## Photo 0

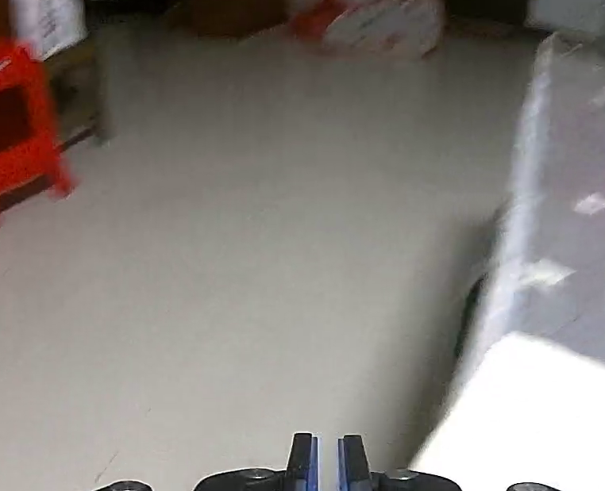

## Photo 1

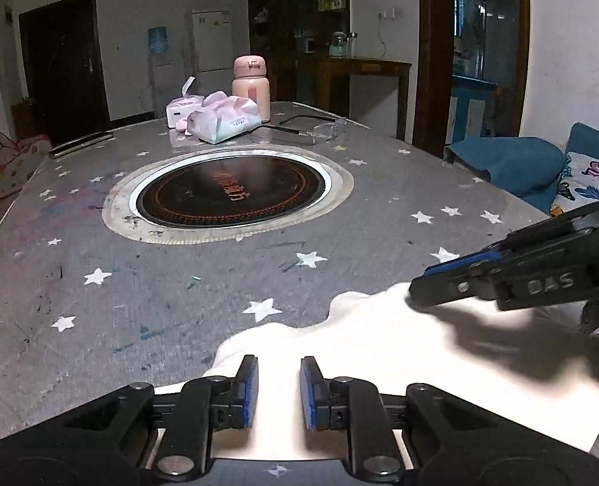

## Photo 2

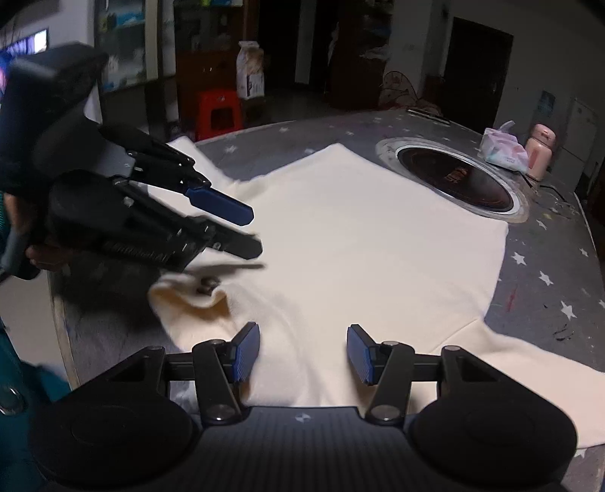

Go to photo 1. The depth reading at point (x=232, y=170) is 1.6 feet.
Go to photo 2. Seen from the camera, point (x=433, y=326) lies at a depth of 0.6 feet.
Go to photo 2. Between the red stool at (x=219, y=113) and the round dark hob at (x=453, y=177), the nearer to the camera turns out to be the round dark hob.
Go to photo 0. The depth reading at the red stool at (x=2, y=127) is 5.1 feet.
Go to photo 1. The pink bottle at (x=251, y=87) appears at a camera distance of 2.2 feet.
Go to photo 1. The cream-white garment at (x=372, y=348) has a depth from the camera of 0.6 feet.
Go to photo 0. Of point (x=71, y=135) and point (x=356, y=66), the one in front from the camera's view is point (x=71, y=135).
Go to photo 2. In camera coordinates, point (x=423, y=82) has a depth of 10.8 feet.
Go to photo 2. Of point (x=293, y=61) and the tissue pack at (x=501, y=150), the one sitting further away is point (x=293, y=61).
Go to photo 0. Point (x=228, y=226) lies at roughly 5.4 feet from the camera.
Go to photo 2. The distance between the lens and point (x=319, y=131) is 1.7 feet.
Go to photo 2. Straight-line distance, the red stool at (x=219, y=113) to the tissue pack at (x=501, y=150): 6.0 feet.
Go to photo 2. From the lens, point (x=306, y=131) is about 1.6 feet away.
